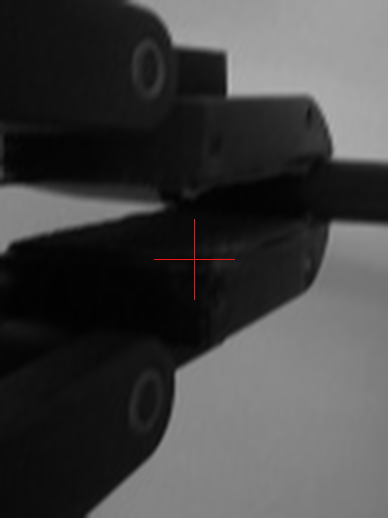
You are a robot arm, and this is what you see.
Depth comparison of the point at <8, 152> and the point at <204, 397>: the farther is the point at <204, 397>.
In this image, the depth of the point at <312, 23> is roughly 16.7 centimeters.
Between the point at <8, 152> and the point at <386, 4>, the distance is 11.4 centimeters.
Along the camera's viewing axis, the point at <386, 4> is 16.5 centimeters out.
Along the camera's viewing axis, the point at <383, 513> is 18.1 centimeters out.
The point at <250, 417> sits 18.2 centimeters from the camera.
